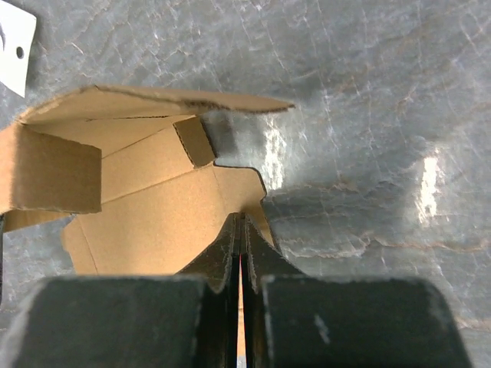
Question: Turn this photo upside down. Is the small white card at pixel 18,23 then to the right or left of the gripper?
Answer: Right

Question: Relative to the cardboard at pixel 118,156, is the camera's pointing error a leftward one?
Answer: No

